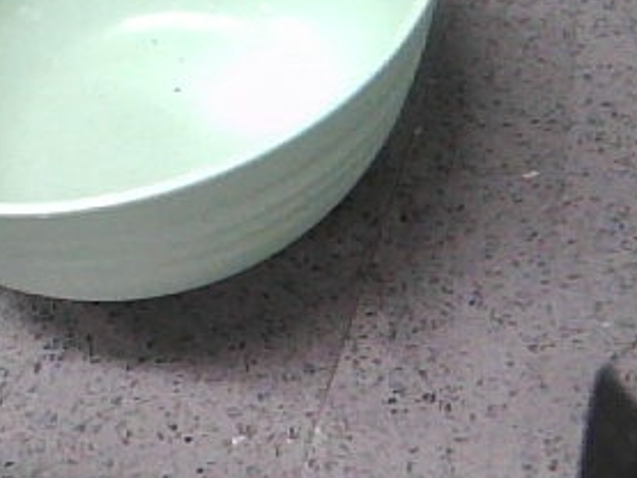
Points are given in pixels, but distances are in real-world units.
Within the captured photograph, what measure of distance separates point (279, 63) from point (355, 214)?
0.220 feet

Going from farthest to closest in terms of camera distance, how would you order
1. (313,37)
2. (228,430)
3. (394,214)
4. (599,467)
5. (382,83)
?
(313,37), (394,214), (228,430), (382,83), (599,467)

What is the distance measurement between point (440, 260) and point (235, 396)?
0.077 meters

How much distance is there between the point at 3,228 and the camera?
0.261 meters

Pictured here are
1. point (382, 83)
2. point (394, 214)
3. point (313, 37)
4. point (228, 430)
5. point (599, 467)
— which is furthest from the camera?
point (313, 37)

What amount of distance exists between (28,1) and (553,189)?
0.194 meters

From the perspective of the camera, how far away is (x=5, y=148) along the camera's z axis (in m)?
0.381

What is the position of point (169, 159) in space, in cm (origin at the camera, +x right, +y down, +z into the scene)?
(-5.1, -2.7, 38.1)

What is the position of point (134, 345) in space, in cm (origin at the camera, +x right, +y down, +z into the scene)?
(-5.6, 3.3, 34.5)

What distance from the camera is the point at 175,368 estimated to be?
339mm

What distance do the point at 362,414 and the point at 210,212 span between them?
87mm

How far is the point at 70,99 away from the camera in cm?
39.7

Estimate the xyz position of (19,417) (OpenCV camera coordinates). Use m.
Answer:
(-0.089, 0.053, 0.334)

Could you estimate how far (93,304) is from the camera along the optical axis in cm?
35.6

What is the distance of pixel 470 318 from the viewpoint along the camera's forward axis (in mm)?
341

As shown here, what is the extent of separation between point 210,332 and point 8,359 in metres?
0.063

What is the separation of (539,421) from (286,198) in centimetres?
9.8

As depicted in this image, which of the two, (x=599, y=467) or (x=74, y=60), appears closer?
(x=599, y=467)

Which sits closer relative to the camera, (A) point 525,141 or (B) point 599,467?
(B) point 599,467

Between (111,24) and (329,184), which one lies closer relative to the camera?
(329,184)

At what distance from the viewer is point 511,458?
0.313 m

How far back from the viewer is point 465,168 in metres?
0.376

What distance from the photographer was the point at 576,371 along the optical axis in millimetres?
328
